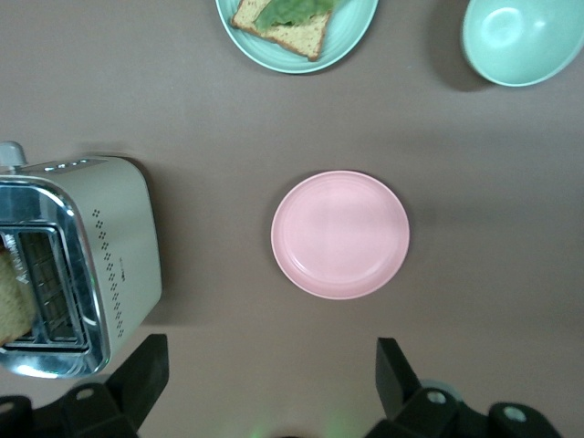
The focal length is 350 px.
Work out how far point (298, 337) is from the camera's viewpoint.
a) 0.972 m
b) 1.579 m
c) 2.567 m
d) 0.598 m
d) 0.598 m
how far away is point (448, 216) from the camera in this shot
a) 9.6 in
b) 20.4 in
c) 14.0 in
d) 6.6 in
b) 20.4 in
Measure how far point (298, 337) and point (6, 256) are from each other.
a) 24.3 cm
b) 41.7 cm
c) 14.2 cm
b) 41.7 cm
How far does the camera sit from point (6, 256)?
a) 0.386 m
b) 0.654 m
a) 0.386 m
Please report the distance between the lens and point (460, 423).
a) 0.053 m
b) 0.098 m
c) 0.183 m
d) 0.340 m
b) 0.098 m
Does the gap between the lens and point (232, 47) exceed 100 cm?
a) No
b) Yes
a) No
